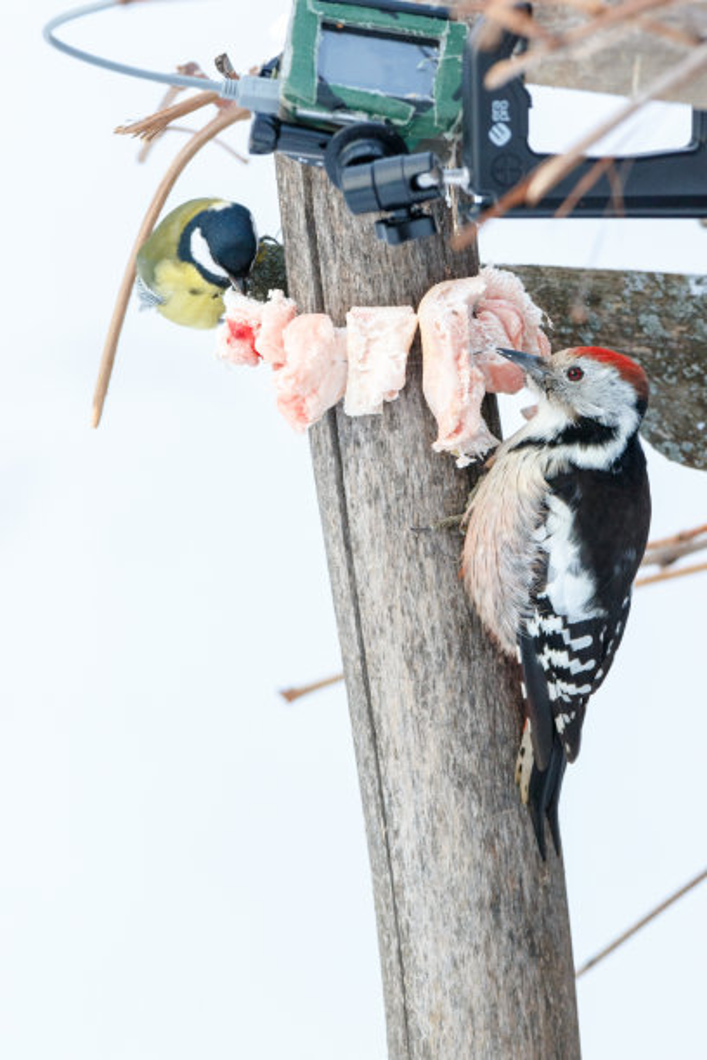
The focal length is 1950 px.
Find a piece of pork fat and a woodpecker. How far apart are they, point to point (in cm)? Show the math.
Piece of pork fat: pixel (473, 354), depth ~ 72.7 cm
Woodpecker: pixel (560, 551), depth ~ 76.0 cm
Difference in the image plane ~ 8.2 cm
Depth difference = 76.0 - 72.7 = 3.3 cm
Distance = sqrt(difference in the image plane**2 + depth difference**2) = sqrt(8.2**2 + 3.3**2) = 8.8 cm
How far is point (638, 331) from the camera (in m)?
0.842
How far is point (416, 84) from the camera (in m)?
0.642
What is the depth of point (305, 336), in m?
0.700
